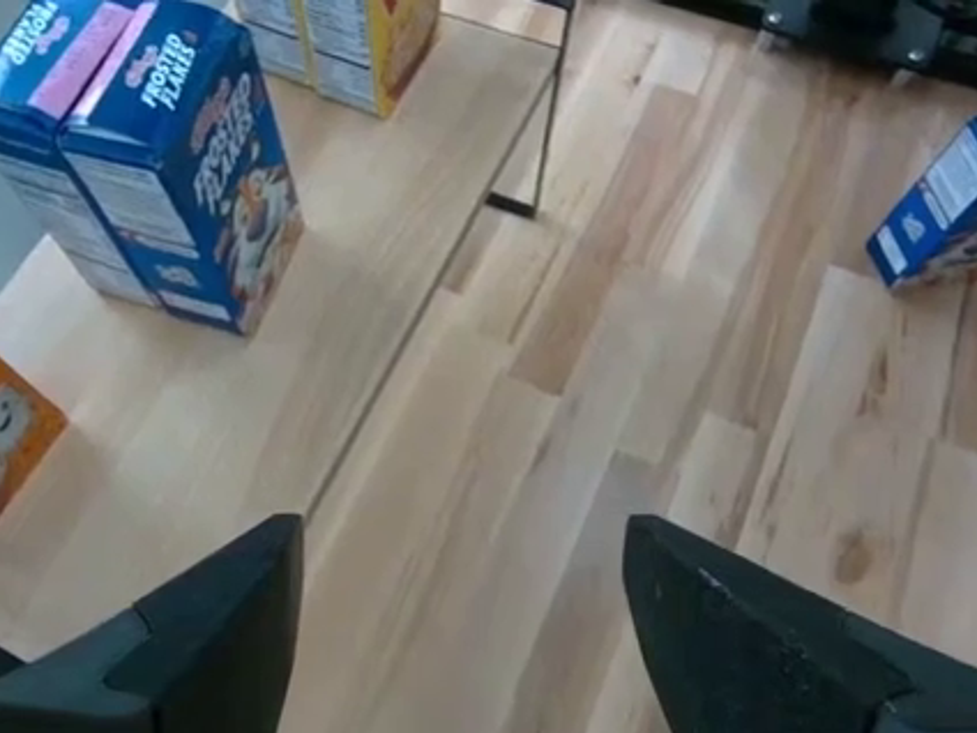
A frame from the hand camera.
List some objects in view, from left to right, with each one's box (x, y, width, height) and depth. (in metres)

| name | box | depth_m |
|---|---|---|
| blue cereal box | [60, 0, 242, 334] | 0.248 |
| yellow cereal box | [304, 0, 136, 118] | 0.363 |

